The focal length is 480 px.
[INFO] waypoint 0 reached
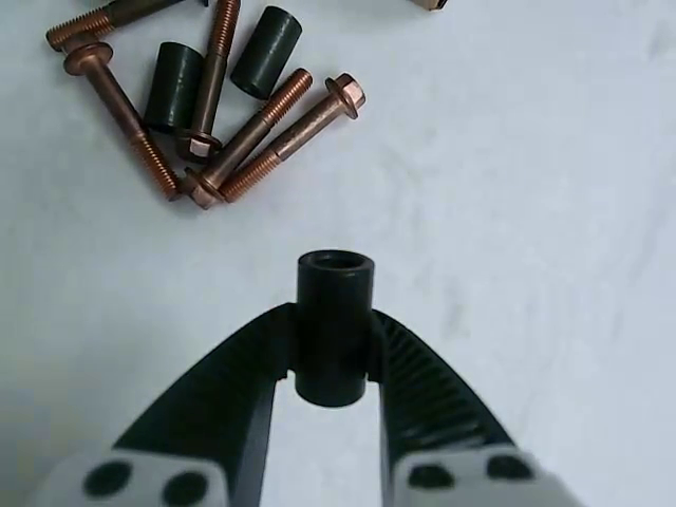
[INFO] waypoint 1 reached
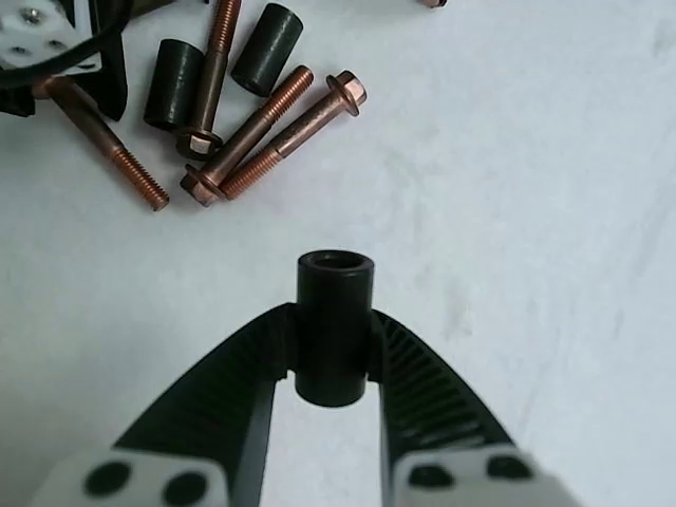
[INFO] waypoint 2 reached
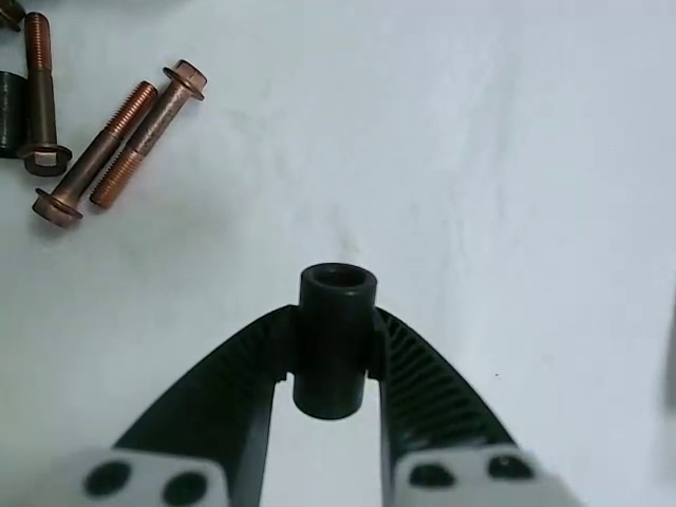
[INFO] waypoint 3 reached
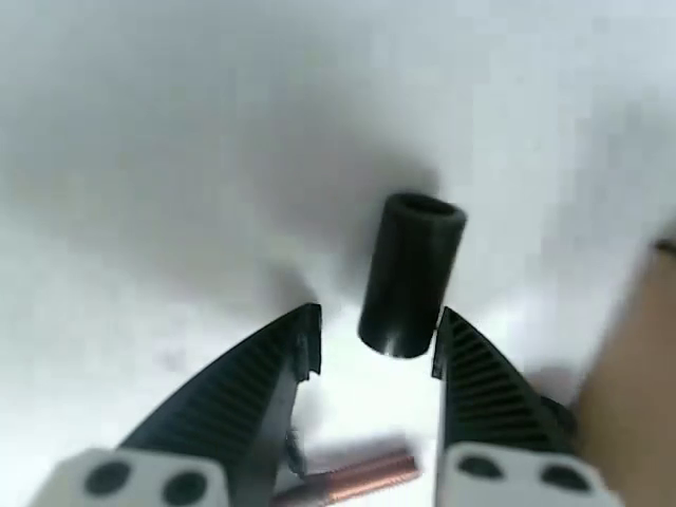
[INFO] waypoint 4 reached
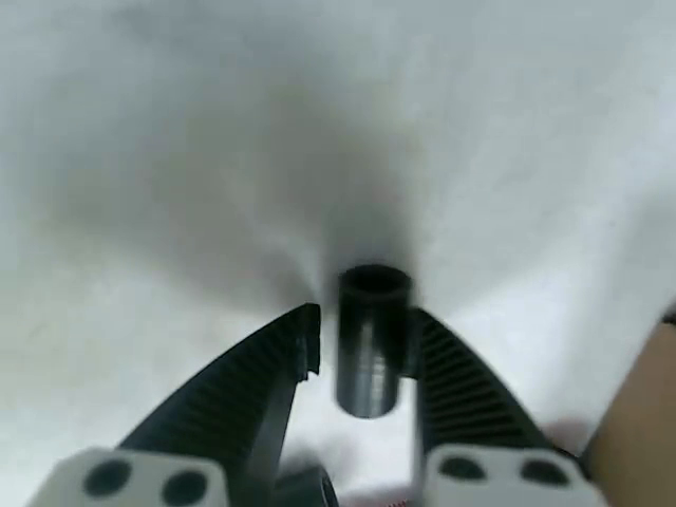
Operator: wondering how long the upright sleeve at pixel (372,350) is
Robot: 39 mm
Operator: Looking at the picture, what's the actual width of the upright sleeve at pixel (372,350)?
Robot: 17 mm
